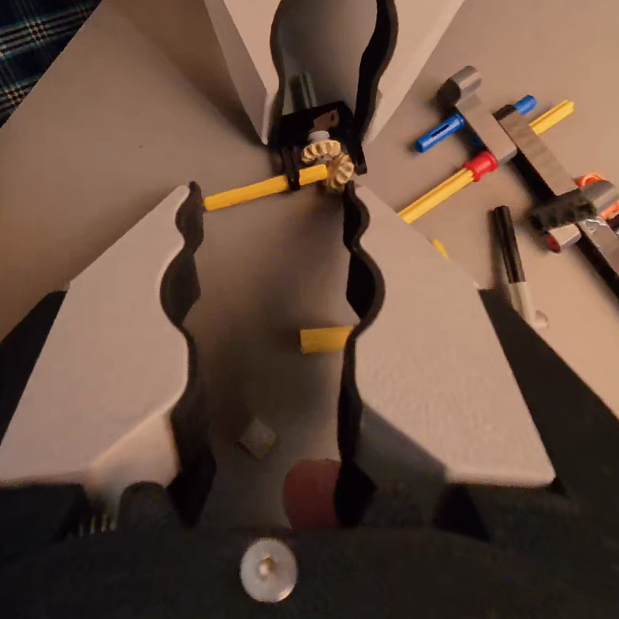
The real-world distance between the spot at pixel (112, 312) and the spot at pixel (236, 232) is approximately 70 mm.
The spot at pixel (514, 491) lies at roughly 68 mm from the camera.
Of the spot at pixel (523, 355) and the spot at pixel (236, 232), the one nearer the lens is the spot at pixel (523, 355).
Measured from the camera, the spot at pixel (80, 402) is 71 mm away.
